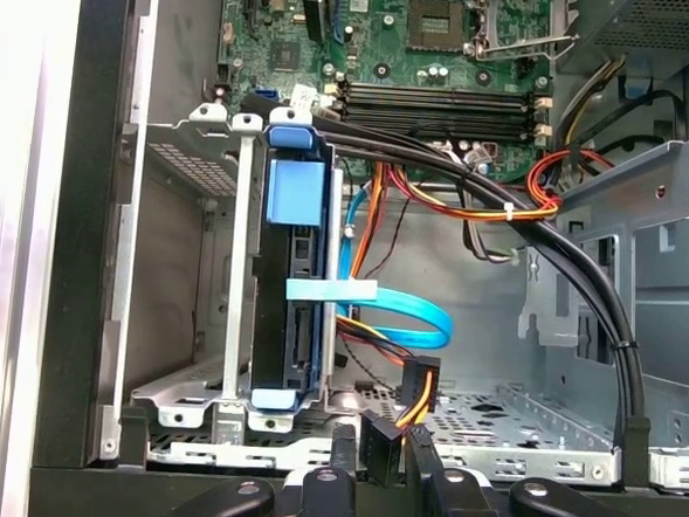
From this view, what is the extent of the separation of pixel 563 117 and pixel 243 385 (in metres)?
0.285

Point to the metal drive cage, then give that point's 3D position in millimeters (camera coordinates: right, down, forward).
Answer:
[231,314], at (-46, 22, 187)

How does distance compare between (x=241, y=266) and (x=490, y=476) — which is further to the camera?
(x=241, y=266)

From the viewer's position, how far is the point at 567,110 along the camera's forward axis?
1.086ft

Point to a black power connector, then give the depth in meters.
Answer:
(418, 387), 0.191 meters

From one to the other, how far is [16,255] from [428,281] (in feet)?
1.010

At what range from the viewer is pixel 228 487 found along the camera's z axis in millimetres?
105

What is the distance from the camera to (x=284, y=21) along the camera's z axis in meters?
0.342

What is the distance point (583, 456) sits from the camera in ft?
0.550

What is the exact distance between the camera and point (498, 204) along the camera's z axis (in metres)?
0.259

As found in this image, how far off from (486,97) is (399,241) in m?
0.122

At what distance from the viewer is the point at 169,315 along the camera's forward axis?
0.902 feet

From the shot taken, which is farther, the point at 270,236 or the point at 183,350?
the point at 183,350

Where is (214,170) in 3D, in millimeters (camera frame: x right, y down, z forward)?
(-73, -49, 260)

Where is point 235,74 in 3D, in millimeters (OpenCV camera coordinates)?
(-79, -134, 338)

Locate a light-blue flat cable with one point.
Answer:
(405, 304)

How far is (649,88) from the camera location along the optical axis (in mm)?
343

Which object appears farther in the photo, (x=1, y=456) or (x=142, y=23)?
(x=1, y=456)

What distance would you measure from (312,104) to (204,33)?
111mm

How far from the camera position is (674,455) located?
169 millimetres
